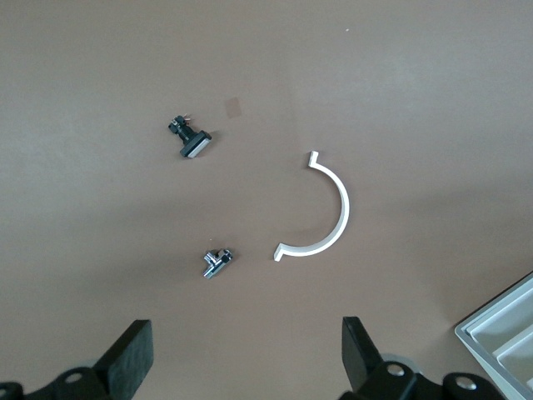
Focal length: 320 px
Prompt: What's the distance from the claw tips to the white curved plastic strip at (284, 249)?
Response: 15.0 in

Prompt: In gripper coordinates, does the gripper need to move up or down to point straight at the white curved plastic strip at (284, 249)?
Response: down

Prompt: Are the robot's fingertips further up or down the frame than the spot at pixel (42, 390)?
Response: up

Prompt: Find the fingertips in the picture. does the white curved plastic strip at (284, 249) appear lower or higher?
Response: higher

